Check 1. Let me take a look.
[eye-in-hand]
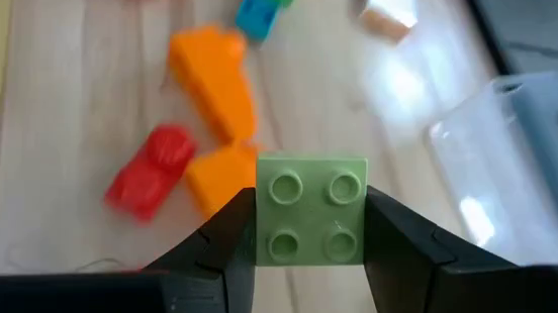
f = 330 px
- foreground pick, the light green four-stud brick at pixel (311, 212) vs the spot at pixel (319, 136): the light green four-stud brick at pixel (311, 212)
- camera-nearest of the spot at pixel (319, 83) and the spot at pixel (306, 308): the spot at pixel (306, 308)
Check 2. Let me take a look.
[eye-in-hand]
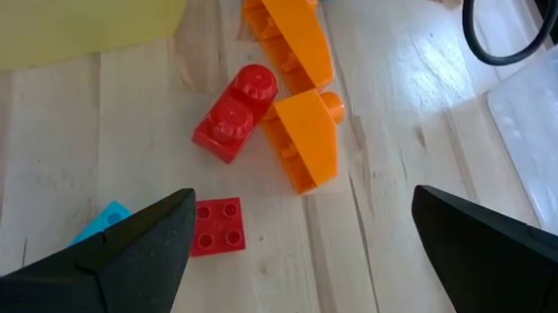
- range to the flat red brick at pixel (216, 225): 19.5 cm
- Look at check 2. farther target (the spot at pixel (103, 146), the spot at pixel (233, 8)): the spot at pixel (233, 8)
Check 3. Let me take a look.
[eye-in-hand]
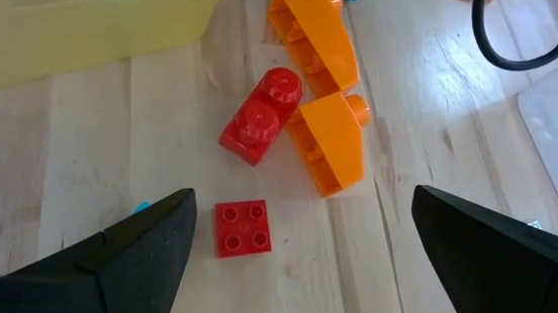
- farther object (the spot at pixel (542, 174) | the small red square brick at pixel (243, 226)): the spot at pixel (542, 174)
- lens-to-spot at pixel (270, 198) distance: 22.9 cm
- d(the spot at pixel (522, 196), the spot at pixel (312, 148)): 21.3 cm
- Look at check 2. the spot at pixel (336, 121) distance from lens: 24.5 cm
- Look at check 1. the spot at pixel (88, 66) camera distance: 24.3 cm
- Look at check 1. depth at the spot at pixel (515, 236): 34.7 cm
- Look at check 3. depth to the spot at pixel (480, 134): 30.6 cm
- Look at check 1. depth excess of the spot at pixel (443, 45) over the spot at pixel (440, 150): 7.1 cm
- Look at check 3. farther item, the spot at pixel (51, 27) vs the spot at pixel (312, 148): the spot at pixel (312, 148)
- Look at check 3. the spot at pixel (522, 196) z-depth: 29.7 cm
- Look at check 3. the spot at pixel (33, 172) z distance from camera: 19.3 cm
